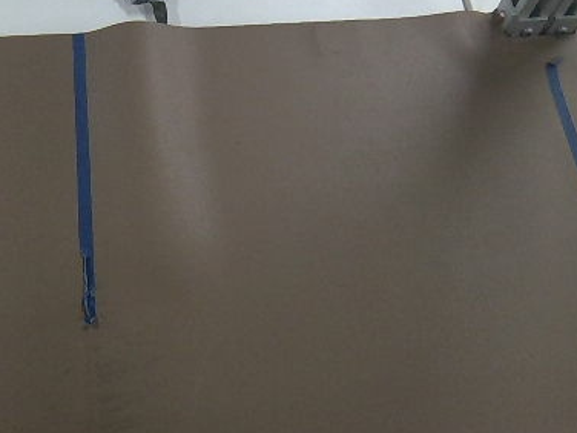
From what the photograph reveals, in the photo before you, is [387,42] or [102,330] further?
[387,42]

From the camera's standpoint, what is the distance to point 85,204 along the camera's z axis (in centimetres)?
52.6

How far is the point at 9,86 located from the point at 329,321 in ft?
1.028

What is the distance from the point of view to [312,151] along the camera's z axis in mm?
570

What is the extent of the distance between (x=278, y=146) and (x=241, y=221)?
0.073 meters

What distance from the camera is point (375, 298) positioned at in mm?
522

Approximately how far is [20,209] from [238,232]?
0.532 ft

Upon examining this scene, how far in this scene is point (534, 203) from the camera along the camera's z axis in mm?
574

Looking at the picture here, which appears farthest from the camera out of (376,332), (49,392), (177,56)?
(177,56)

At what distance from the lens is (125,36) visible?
595 mm

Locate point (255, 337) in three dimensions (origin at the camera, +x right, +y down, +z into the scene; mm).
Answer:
(-23, 85, 499)

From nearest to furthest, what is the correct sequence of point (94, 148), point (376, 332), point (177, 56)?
point (376, 332), point (94, 148), point (177, 56)

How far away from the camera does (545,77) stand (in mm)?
630

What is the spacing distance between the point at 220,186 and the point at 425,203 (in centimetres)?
16.0

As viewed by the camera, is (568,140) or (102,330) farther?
(568,140)

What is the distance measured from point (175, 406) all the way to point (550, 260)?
30.0 cm

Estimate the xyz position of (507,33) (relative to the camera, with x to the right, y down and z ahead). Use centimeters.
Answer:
(19.0, -16.0, 64.0)

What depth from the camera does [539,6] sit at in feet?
2.004

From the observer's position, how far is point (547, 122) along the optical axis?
61.0 centimetres

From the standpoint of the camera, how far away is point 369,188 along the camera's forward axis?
0.562 metres

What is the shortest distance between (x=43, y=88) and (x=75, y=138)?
5.5cm

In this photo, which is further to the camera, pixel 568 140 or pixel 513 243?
pixel 568 140

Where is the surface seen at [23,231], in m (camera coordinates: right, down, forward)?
(-0.193, 0.011, 0.511)
